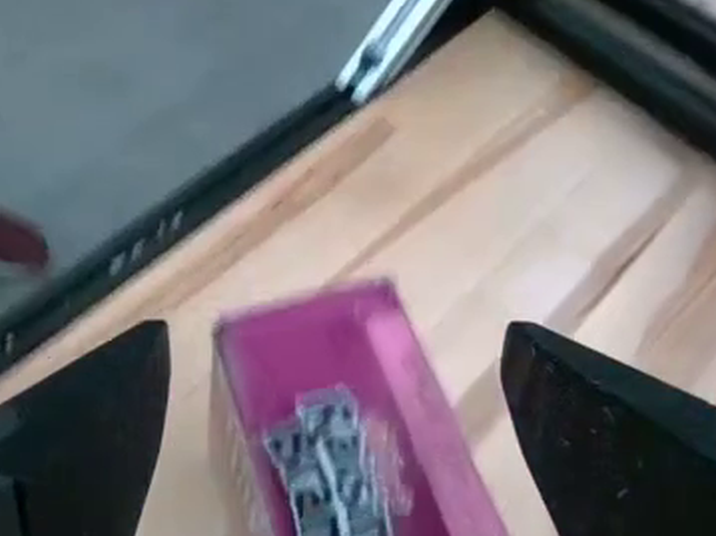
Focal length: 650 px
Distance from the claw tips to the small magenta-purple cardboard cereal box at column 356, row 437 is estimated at 1.7 cm.
